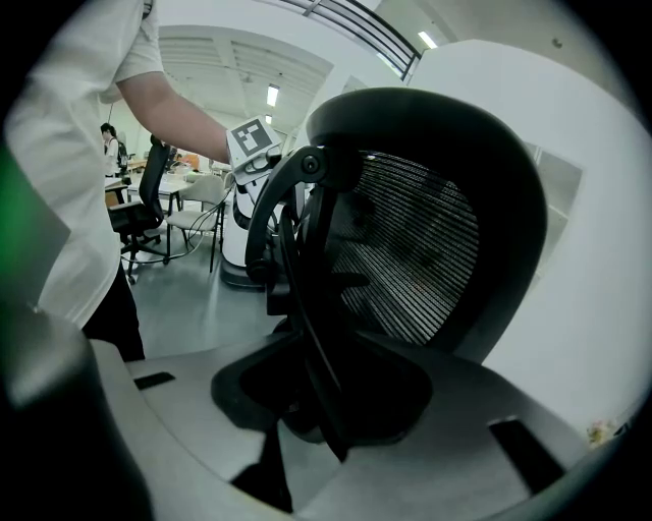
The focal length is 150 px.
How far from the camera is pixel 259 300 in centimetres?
121.5

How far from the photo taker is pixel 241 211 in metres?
0.944

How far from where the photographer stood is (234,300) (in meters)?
1.107

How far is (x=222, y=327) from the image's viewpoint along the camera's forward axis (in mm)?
887

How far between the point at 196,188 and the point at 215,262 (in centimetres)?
74.9

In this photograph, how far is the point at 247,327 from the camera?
0.970 meters

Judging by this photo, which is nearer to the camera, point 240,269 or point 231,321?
point 231,321

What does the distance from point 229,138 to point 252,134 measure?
0.037 metres

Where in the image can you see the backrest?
(428, 259)

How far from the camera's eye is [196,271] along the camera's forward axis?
3.800 ft

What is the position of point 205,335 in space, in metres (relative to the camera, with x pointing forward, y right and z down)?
(0.782, -0.788, 0.520)

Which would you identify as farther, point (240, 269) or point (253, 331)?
point (240, 269)

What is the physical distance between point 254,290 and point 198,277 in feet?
1.730

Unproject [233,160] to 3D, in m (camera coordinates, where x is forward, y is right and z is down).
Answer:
(0.198, -0.146, -0.151)

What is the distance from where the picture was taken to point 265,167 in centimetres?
23.3

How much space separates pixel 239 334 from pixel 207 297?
0.422m

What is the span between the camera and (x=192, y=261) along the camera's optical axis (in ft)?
4.016
